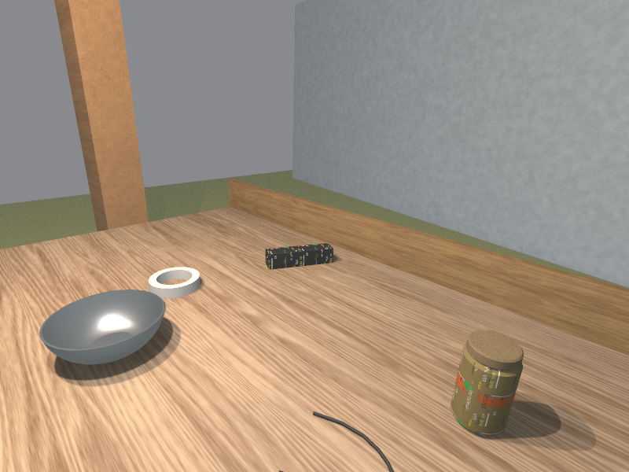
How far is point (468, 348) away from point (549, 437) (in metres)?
0.164

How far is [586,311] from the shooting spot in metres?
0.647

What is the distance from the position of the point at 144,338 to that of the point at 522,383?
0.596 meters

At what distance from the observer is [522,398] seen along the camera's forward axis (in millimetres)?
513

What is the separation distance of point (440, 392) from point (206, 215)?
3.426 ft

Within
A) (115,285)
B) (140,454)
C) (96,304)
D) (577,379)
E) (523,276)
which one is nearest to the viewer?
(140,454)

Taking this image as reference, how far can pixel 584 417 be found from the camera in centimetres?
48.5

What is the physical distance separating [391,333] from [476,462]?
25.8 centimetres

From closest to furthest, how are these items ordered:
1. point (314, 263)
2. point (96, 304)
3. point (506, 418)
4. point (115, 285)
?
point (506, 418), point (96, 304), point (115, 285), point (314, 263)

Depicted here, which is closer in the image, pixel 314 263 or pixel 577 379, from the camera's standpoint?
pixel 577 379

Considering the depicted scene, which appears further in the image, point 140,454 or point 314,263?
point 314,263

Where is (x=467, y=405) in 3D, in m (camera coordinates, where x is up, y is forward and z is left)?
(-0.218, 0.446, -0.197)

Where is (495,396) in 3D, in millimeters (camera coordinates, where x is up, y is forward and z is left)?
(-195, 422, -221)

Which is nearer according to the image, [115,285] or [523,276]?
[523,276]

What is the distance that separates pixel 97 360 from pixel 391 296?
0.568 m

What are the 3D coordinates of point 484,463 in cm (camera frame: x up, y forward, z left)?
(-27.2, 41.4, -20.3)

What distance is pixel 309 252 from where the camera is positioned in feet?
2.999

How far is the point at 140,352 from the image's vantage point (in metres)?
0.577

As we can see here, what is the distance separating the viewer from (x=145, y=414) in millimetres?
463

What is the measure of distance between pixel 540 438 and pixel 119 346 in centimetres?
59.2

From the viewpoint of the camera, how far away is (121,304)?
2.122 ft

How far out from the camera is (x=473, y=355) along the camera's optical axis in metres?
0.430

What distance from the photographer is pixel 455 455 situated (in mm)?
423
